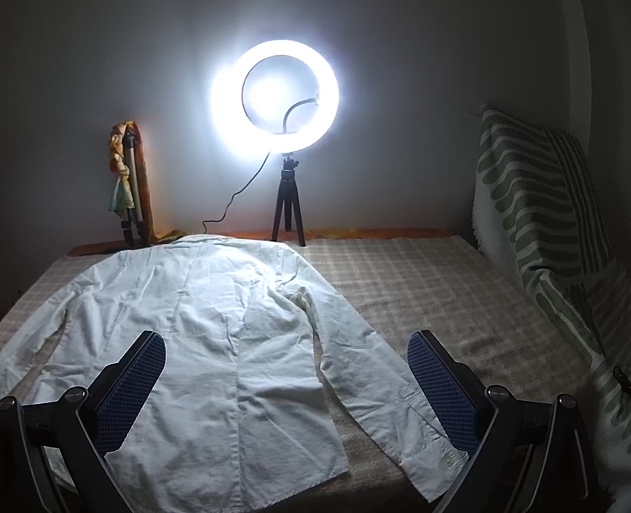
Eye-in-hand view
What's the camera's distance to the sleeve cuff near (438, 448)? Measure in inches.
10.0 inches.
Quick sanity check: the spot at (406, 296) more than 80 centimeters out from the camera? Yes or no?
No.
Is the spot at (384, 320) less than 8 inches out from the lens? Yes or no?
No.
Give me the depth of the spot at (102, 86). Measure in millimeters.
492 millimeters.
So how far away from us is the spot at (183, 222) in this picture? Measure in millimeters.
711 millimeters.
